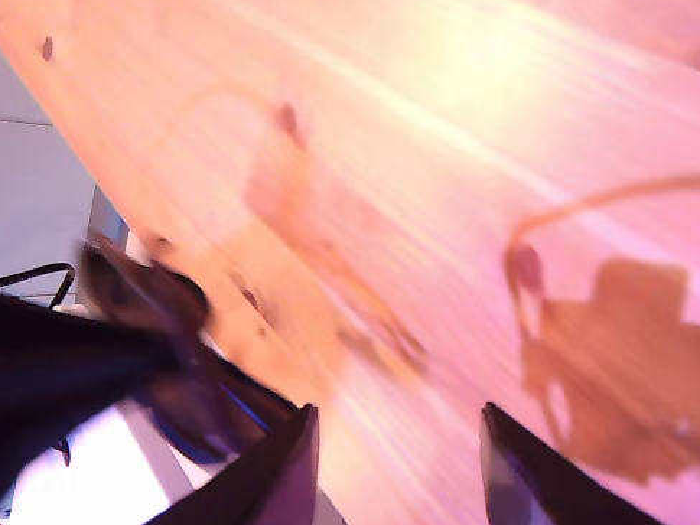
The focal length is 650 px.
1. Estimate the distance between the camera and the spot at pixel x=572, y=306. I need it in mm. A rough figure will do. Format: JSON
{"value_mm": 206}
2. Estimate the distance between the camera and the spot at pixel x=403, y=69. I need it in mm. A rough figure will do. Format: JSON
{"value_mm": 266}
3. Estimate the distance between the camera and the spot at pixel x=654, y=228. I need it in mm. A rough figure will do. Format: JSON
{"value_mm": 186}
4. Estimate the distance between the camera and the spot at pixel x=78, y=71. I need it in mm. A rough figure will do. Format: JSON
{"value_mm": 558}
5. Estimate the distance between the camera and the spot at pixel x=0, y=130. I need it in mm. A rough figure will do. Format: JSON
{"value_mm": 1601}
6. Estimate the distance between the camera and the spot at pixel x=302, y=20. I need it in mm. A rough figure will do. Format: JSON
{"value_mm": 319}
7. Check whether the distance from the camera to the spot at pixel x=364, y=496 is below 420 mm. Format: JSON
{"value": true}
